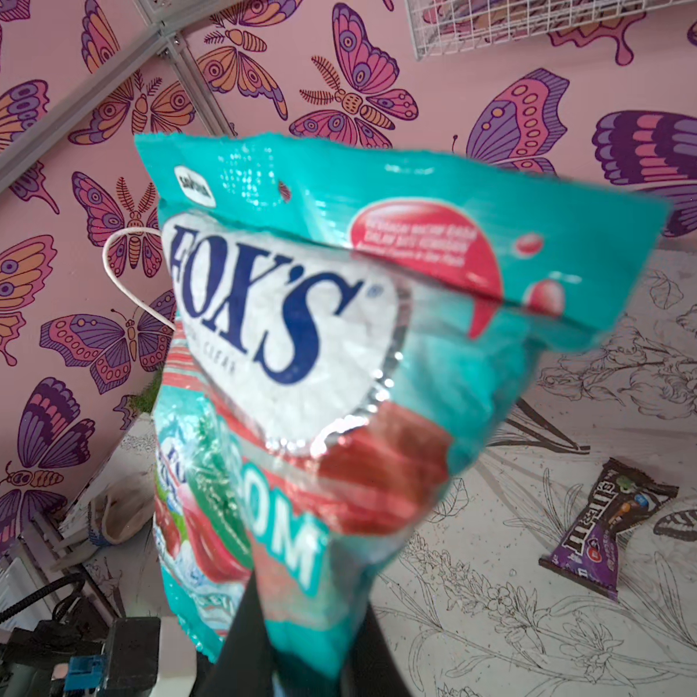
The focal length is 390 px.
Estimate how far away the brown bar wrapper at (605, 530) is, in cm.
34.1
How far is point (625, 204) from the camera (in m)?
0.05
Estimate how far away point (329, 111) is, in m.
0.65
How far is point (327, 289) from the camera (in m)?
0.07
